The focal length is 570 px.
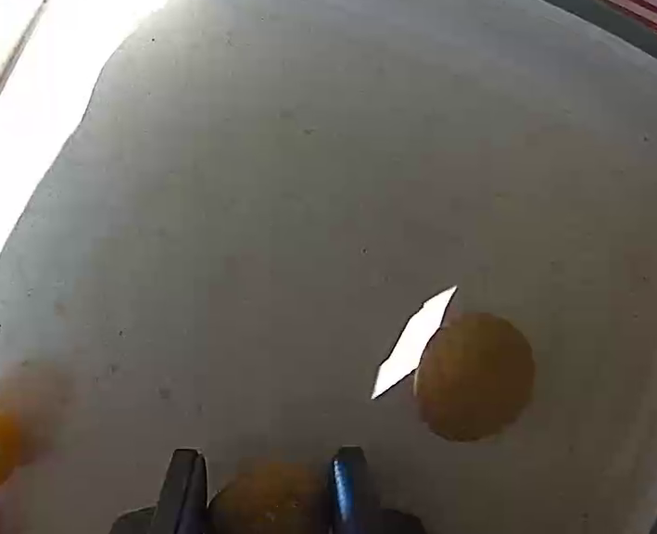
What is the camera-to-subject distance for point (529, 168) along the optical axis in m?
0.131

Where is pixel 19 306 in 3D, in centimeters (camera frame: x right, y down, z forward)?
(-8.5, 1.0, 14.1)

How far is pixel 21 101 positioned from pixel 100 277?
2.55 inches

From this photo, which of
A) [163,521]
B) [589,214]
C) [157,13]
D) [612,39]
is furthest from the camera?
[157,13]

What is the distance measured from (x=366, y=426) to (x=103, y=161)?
0.097 meters

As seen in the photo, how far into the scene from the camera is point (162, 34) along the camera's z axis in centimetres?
14.8

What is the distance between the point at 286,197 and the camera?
0.449ft

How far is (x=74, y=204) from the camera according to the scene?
0.144 meters

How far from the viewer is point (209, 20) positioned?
147 millimetres

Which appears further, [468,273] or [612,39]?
[468,273]

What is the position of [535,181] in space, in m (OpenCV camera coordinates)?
(0.050, -0.021, 0.131)

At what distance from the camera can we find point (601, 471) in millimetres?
119

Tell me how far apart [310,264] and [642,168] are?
8.8 centimetres

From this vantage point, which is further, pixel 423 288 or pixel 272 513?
pixel 423 288

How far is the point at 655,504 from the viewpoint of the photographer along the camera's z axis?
0.094 metres

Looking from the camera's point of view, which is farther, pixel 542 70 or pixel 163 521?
pixel 542 70

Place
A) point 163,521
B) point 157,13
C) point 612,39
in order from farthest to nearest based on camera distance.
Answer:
point 157,13 > point 612,39 > point 163,521

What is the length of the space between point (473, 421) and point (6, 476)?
11.7 centimetres

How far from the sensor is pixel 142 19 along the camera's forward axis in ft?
0.491

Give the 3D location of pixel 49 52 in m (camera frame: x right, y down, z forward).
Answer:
(-0.083, -0.069, 0.152)

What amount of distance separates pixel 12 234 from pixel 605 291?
0.157 m

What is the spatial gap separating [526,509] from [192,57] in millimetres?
143

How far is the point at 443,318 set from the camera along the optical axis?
0.129 m
